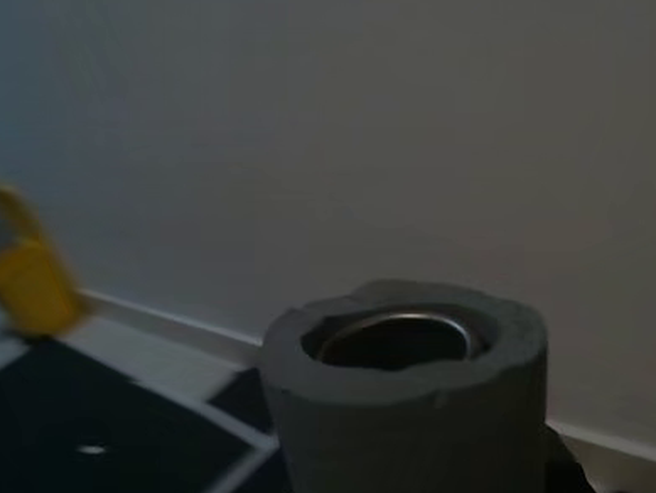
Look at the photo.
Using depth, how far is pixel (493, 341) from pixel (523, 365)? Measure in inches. 0.4in.
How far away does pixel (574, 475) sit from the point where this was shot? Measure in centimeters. 7.4cm.
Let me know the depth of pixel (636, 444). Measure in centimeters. 79.4cm.
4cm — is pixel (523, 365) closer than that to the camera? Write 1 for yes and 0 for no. 0
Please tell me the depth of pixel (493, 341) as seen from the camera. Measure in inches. 2.7in.
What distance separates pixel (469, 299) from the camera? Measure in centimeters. 7.5cm.
